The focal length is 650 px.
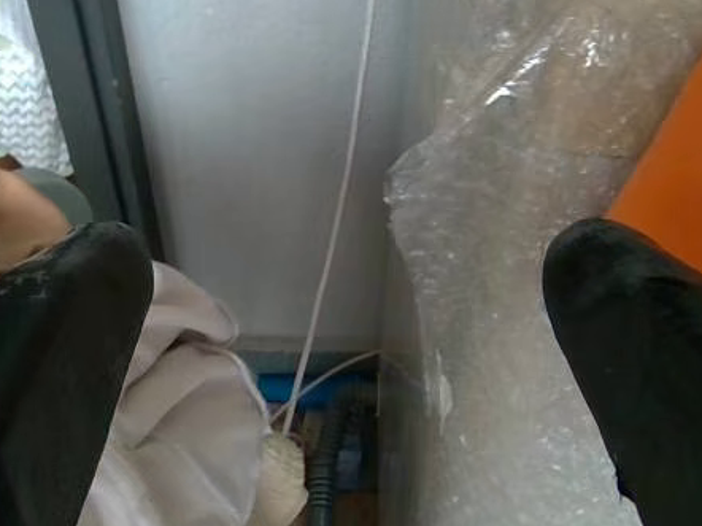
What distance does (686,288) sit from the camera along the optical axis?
0.257 ft

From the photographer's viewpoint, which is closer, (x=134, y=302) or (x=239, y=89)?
(x=134, y=302)

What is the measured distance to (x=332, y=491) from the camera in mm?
871

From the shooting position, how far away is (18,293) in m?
0.071

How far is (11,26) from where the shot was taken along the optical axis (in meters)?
0.702

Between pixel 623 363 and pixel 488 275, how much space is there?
15.0 cm

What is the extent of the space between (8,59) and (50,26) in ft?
0.339

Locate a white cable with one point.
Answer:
(348,161)

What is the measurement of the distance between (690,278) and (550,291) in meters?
0.028

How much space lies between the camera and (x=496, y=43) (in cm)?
19.5

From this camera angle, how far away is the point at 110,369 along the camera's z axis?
0.279 feet

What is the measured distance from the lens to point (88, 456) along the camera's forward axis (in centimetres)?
7.8

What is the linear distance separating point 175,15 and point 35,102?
0.681 feet

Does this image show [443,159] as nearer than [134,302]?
No

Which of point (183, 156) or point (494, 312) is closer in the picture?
point (494, 312)

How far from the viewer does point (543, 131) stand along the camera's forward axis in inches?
7.63

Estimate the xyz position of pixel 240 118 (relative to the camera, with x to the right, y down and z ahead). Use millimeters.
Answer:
(-143, -188, 827)

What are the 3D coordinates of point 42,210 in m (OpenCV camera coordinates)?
(-0.153, -0.026, 0.313)
